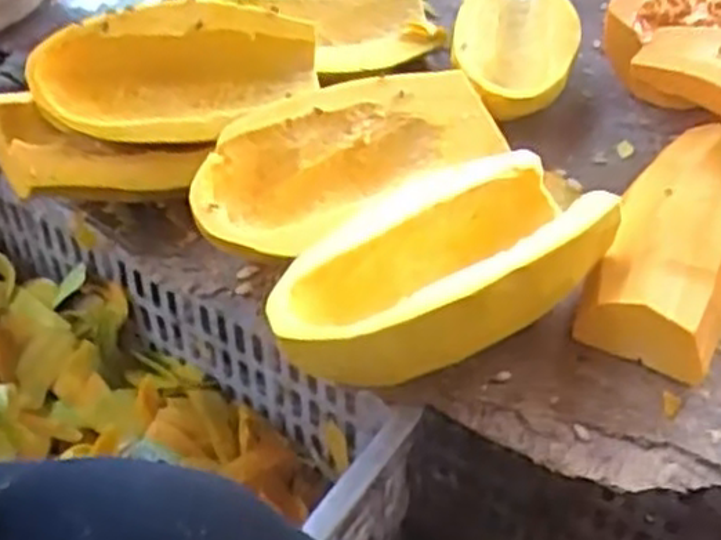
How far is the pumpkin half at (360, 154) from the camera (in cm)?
64.2
